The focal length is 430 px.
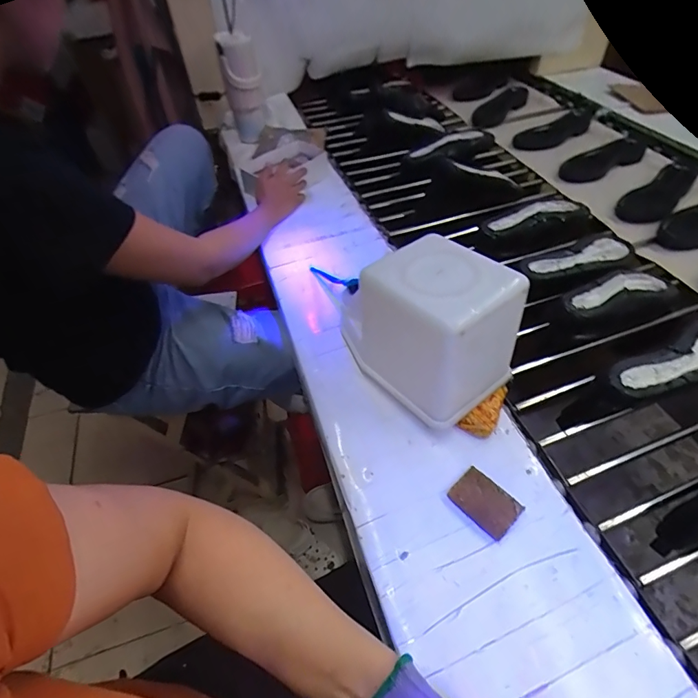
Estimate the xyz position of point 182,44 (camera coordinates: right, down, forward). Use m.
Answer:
(-0.424, -0.777, 1.085)

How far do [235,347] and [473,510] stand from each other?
1.496 feet

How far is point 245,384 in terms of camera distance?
2.419ft

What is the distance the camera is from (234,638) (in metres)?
0.286

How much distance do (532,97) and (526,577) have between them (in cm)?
143.6

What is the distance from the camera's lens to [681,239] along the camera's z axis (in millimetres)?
835

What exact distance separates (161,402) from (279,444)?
2.295 feet

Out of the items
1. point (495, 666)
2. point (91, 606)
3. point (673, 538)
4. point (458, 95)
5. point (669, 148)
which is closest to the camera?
point (91, 606)

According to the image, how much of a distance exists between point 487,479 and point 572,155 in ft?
3.265

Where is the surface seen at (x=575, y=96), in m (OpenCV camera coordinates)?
(0.723, -0.805, 1.357)

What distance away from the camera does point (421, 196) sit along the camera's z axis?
37.18 inches

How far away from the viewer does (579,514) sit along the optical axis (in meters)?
0.496

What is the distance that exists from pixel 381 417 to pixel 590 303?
0.369m

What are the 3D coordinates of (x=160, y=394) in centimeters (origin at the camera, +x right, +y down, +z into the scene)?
(-32.3, 7.7, 72.8)

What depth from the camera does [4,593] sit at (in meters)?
0.155

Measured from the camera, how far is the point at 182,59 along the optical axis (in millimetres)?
1155

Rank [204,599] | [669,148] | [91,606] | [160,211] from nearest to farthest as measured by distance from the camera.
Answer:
[91,606] → [204,599] → [160,211] → [669,148]

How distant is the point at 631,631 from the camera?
0.393m

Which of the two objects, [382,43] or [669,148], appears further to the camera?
[382,43]

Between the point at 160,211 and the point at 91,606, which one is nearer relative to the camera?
the point at 91,606

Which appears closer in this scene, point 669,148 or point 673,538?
point 673,538

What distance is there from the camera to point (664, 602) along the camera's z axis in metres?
0.576

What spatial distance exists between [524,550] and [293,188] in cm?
79.2
